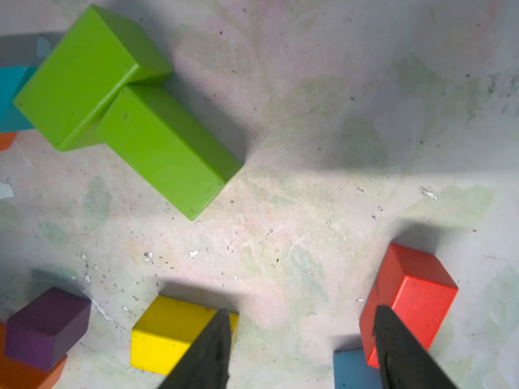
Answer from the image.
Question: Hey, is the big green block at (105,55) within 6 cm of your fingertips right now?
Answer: Nope.

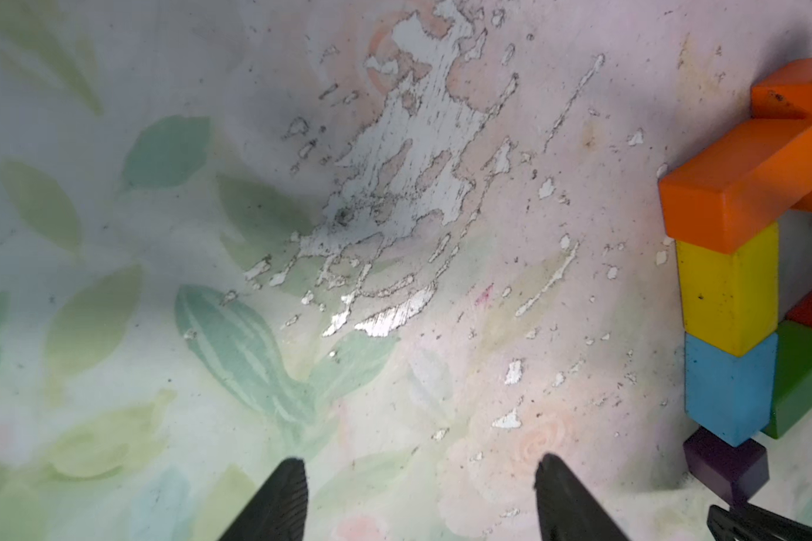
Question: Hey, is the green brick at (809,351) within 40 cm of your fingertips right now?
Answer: Yep.

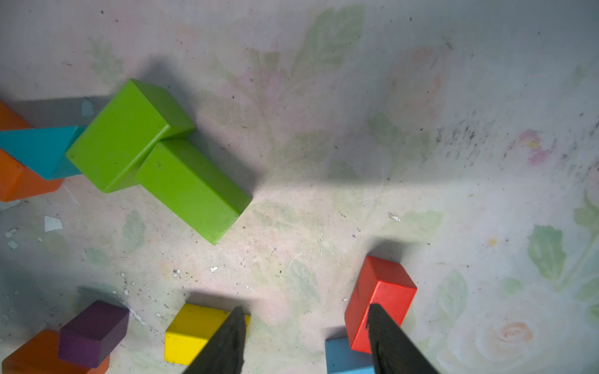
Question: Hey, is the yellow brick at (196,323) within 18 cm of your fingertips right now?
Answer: Yep.

